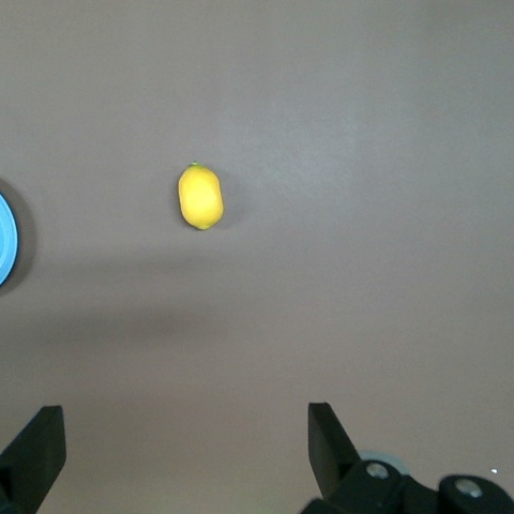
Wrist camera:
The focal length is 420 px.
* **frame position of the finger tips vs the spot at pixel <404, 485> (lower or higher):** higher
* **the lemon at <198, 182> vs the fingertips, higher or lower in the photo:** higher
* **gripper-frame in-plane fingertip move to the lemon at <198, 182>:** left 0.7 cm / up 11.5 cm
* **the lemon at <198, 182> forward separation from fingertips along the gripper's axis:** 40.7 cm
